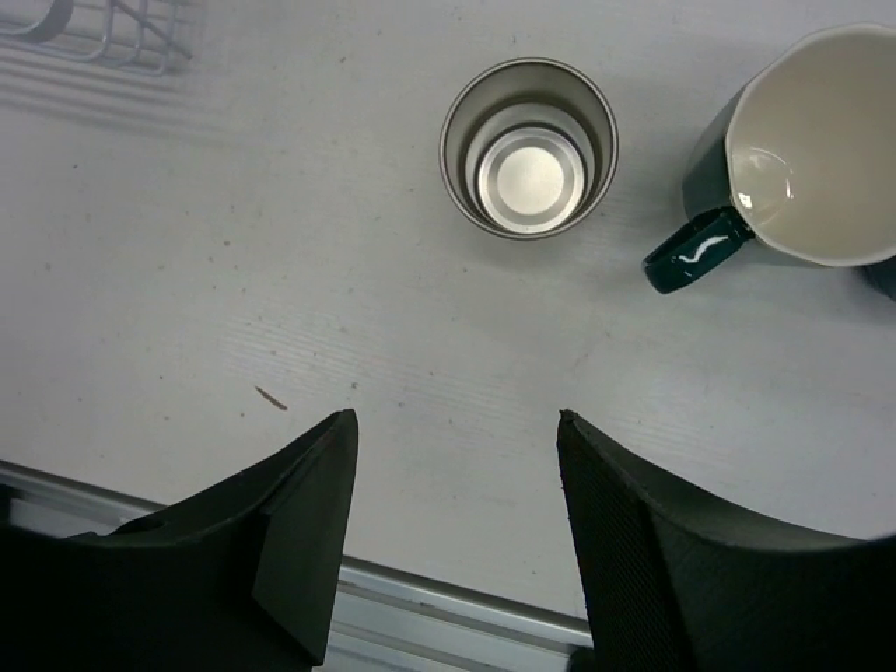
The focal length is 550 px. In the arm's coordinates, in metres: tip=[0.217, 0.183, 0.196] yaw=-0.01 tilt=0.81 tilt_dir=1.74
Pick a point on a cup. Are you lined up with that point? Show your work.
Cup: pixel (527, 146)
Where the gripper would land if it went straight down: (511, 349)
Gap right in the image ≈ 0.008 m
Gap up in the image ≈ 0.116 m
Image right, in the arm's axes = (cos(yaw), sin(yaw)) = (cos(-0.01), sin(-0.01)) = (1.000, -0.010)
Image up, in the arm's axes = (-sin(yaw), cos(yaw)) = (0.010, 1.000)
Move = gap right × image right + gap up × image up = 0.008 × (1.000, -0.010) + 0.116 × (0.010, 1.000) = (0.009, 0.116) m
Goal = tip + move = (0.217, 0.183) + (0.009, 0.116) = (0.226, 0.299) m
Distance to move = √(0.009² + 0.116²) = 0.116 m
Lined up (within 0.02 m)? 0.116 ≥ 0.02, so no
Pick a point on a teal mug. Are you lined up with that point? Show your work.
Teal mug: pixel (791, 167)
Where the gripper would land if it went straight down: (511, 349)
Gap right in the image ≈ 0.138 m
Gap up in the image ≈ 0.095 m
Image right, in the arm's axes = (cos(yaw), sin(yaw)) = (cos(-0.01), sin(-0.01)) = (1.000, -0.010)
Image up, in the arm's axes = (-sin(yaw), cos(yaw)) = (0.010, 1.000)
Move = gap right × image right + gap up × image up = 0.138 × (1.000, -0.010) + 0.095 × (0.010, 1.000) = (0.139, 0.094) m
Goal = tip + move = (0.217, 0.183) + (0.139, 0.094) = (0.356, 0.277) m
Distance to move = √(0.139² + 0.094²) = 0.168 m
Lined up (within 0.02 m)? 0.168 ≥ 0.02, so no
